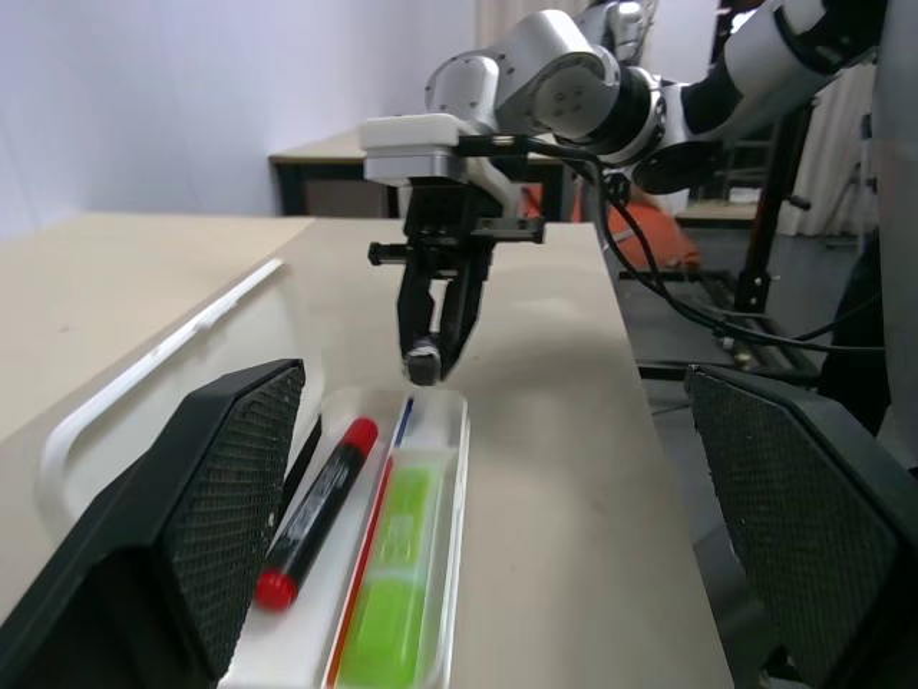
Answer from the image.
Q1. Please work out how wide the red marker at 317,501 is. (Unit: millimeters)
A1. About 18 millimeters

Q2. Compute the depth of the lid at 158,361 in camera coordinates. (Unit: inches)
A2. About 7.2 inches

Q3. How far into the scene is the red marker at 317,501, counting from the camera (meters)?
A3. About 0.264 meters

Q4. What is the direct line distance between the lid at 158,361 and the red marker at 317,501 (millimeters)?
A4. About 111 millimeters

